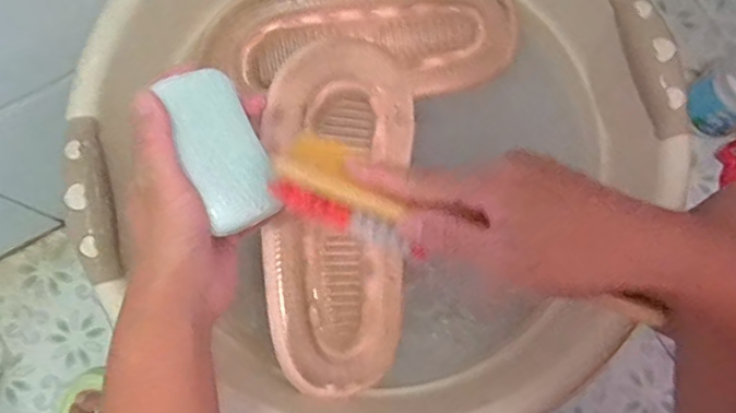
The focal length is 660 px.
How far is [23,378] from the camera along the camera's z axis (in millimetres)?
840

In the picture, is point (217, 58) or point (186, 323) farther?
point (217, 58)

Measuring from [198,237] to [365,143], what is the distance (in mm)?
178

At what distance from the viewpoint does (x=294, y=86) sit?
49.0 centimetres

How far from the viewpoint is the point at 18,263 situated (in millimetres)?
878

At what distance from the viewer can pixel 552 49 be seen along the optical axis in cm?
54.8

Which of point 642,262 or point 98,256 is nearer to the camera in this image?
point 642,262

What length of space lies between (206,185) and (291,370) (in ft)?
0.531

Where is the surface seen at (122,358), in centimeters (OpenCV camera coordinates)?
(-11.8, 7.3, 31.6)

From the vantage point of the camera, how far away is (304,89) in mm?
490

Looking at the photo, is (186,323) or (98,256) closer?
(186,323)

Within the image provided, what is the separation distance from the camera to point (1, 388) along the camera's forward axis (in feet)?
2.751

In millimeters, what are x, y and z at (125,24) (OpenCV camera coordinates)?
(-176, -132, 478)

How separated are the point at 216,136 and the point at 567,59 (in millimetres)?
313

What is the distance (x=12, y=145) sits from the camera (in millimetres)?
662

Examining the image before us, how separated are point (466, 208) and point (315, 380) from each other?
0.201 meters

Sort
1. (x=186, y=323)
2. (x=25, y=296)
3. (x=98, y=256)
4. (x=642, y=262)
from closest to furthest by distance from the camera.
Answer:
(x=642, y=262) → (x=186, y=323) → (x=98, y=256) → (x=25, y=296)

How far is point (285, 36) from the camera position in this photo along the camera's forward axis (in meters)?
0.542

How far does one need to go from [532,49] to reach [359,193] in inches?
10.91

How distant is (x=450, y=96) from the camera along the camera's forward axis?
55.1 centimetres

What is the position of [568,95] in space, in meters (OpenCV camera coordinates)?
(0.167, -0.092, 0.552)

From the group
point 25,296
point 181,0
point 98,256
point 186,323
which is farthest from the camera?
point 25,296

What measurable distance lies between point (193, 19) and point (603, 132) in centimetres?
33.7
